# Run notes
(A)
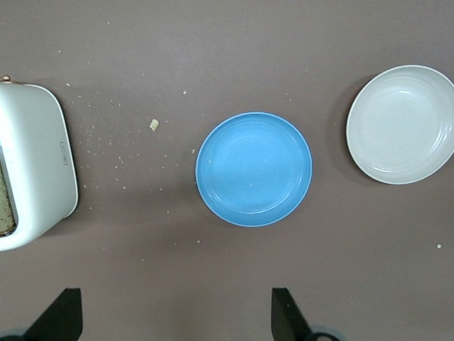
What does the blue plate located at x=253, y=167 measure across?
20.0cm.
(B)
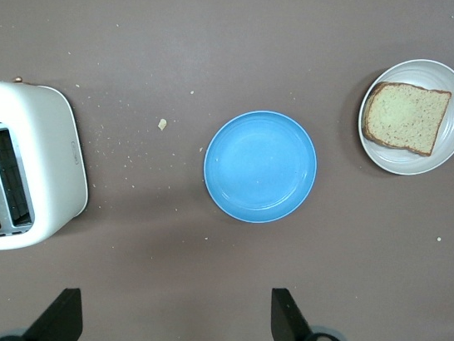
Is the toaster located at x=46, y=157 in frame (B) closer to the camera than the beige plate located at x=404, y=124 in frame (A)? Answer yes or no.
Yes.
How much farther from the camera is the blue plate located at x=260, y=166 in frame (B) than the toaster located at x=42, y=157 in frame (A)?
13.3cm.
